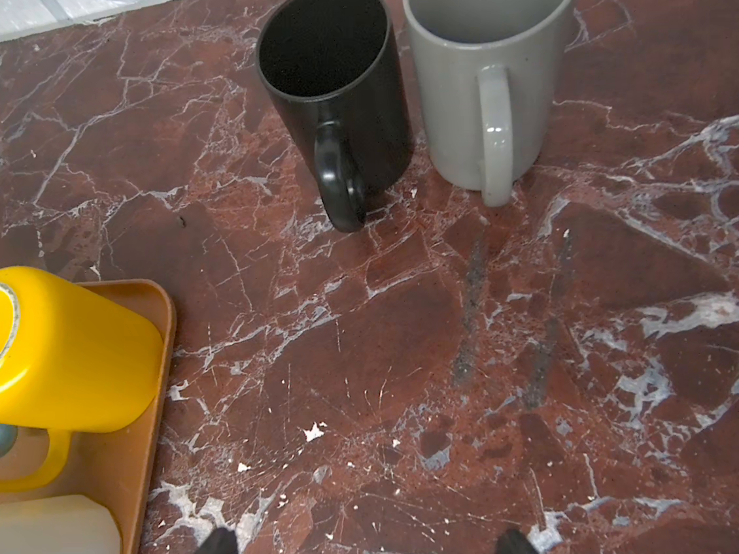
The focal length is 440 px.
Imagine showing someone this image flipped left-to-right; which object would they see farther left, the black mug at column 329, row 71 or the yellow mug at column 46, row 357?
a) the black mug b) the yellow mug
a
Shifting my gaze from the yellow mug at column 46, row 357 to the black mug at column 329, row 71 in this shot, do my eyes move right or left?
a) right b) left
a
